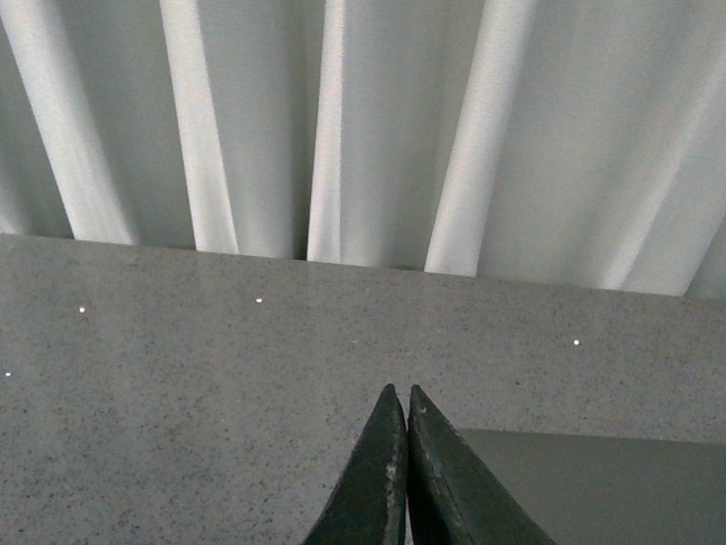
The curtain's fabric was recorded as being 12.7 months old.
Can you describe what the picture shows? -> Two dark gripper fingers point over a speckled grey surface with a plain dark grey panel at the lower right and a pale pleated curtain behind.
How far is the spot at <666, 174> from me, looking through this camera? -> About 50.8 cm
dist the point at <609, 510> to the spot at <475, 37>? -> About 38.3 cm
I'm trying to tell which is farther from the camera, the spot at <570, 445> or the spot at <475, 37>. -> The spot at <475, 37>
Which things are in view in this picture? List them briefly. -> Pale curtain, speckled surface, dark flat panel, black gripper fingers
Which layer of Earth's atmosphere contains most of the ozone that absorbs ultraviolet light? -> Most of that ozone is in the stratosphere.
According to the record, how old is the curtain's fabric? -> 12.7 months
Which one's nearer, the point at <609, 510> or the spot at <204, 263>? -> The point at <609, 510>
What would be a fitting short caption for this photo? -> Gripper over a speckled grey surface
